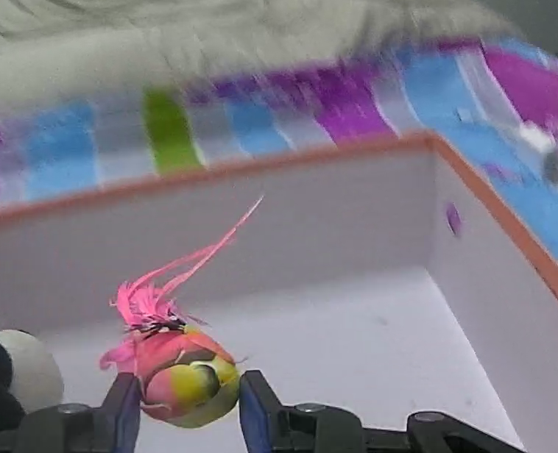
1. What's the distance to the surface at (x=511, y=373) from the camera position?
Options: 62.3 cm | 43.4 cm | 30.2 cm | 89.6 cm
30.2 cm
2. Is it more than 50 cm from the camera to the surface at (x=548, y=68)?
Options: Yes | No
Yes
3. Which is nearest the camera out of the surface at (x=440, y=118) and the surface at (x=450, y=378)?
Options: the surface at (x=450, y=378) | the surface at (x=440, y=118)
the surface at (x=450, y=378)
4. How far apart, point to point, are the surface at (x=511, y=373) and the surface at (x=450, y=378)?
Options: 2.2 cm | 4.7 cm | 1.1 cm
4.7 cm
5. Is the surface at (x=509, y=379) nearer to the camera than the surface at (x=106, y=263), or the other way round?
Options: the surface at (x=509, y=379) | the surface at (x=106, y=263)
the surface at (x=509, y=379)
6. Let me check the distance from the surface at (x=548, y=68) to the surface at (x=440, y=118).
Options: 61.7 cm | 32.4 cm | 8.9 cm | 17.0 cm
17.0 cm
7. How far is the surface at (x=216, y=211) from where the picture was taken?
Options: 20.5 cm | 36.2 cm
36.2 cm
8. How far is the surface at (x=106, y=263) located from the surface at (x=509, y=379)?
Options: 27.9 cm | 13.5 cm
27.9 cm
